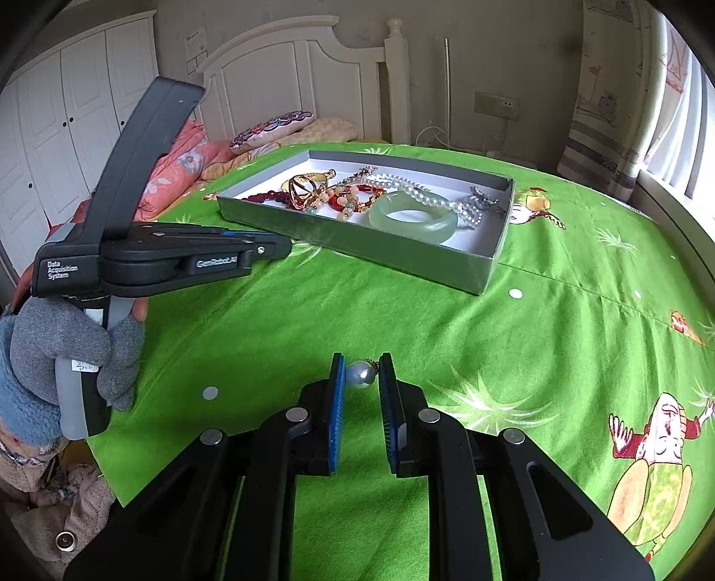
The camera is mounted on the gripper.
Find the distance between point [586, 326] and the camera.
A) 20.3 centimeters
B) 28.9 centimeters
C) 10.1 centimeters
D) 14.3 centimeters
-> D
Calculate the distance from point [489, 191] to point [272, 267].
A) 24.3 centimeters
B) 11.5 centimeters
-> A
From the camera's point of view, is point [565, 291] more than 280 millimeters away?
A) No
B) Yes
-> A
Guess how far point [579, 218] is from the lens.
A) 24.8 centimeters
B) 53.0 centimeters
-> A
